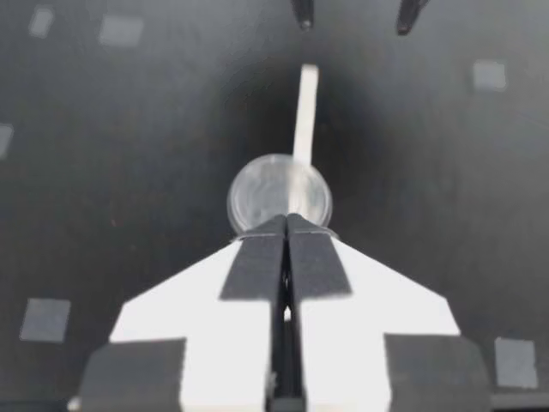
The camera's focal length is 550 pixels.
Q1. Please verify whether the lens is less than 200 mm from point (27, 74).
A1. no

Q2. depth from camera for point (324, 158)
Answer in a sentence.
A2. It's about 283 mm away.

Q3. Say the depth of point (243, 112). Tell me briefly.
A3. Close to 291 mm.

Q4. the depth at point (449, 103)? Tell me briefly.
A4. Depth: 303 mm.

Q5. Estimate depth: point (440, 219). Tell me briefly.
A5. Roughly 274 mm from the viewpoint.

